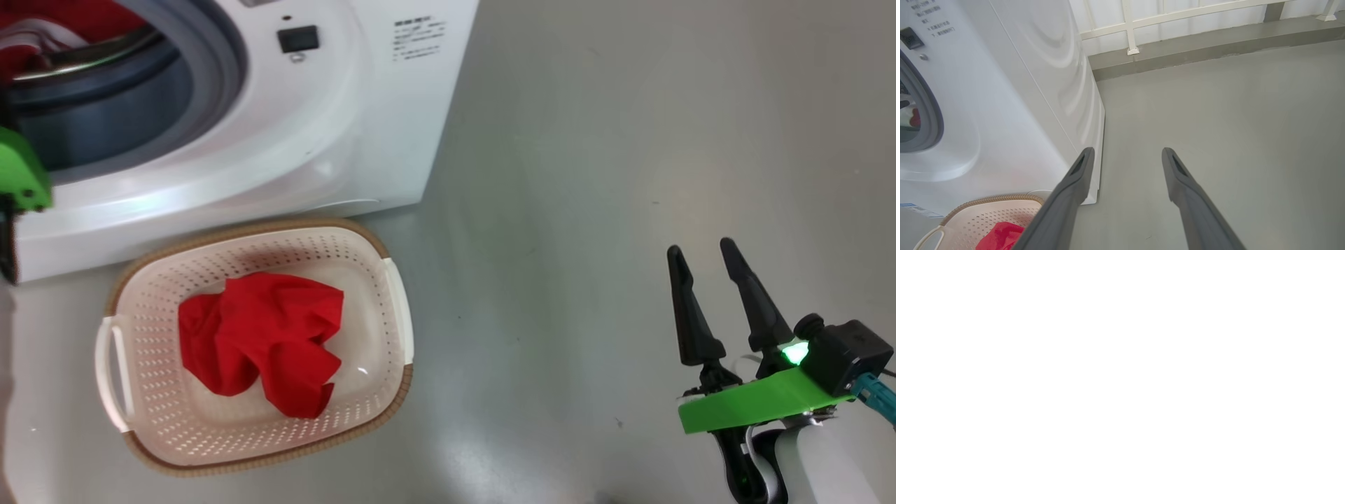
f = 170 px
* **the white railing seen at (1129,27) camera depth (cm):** 89
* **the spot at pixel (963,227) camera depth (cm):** 41
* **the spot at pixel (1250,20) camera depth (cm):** 100
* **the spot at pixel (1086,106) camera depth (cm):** 49
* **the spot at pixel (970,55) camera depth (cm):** 18
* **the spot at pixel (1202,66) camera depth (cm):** 88
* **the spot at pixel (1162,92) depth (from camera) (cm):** 79
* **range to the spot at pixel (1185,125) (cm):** 61
